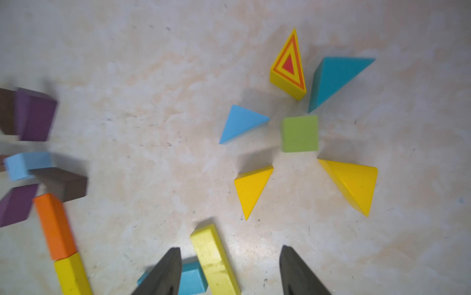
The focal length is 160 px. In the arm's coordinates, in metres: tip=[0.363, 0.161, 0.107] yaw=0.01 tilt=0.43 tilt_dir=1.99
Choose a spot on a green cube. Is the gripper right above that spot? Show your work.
Green cube: at (299, 133)
Going straight down, the gripper lands at: (245, 206)
Error right in the image ≈ 0.048 m
Error up in the image ≈ 0.067 m
Image right, in the arm's axes = (cos(yaw), sin(yaw)) = (cos(0.01), sin(0.01)) = (1.000, 0.010)
Image up, in the arm's axes = (-sin(yaw), cos(yaw)) = (-0.010, 1.000)
Move = error right × image right + error up × image up = 0.048 × (1.000, 0.010) + 0.067 × (-0.010, 1.000) = (0.047, 0.067) m
Target = tip + move = (0.363, 0.161) + (0.047, 0.067) = (0.410, 0.228) m
Length of the move = √(0.047² + 0.067²) = 0.082 m
Lined up (within 0.02 m)? 0.082 ≥ 0.02, so no
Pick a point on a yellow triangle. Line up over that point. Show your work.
Yellow triangle: at (252, 189)
Going straight down, the gripper lands at: (245, 206)
Error right in the image ≈ 0.006 m
Error up in the image ≈ 0.016 m
Image right, in the arm's axes = (cos(yaw), sin(yaw)) = (cos(0.01), sin(0.01)) = (1.000, 0.010)
Image up, in the arm's axes = (-sin(yaw), cos(yaw)) = (-0.010, 1.000)
Move = error right × image right + error up × image up = 0.006 × (1.000, 0.010) + 0.016 × (-0.010, 1.000) = (0.006, 0.016) m
Target = tip + move = (0.363, 0.161) + (0.006, 0.016) = (0.369, 0.177) m
Length of the move = √(0.006² + 0.016²) = 0.017 m
Lined up to begin with (within 0.02 m)? 0.017 < 0.02, so yes
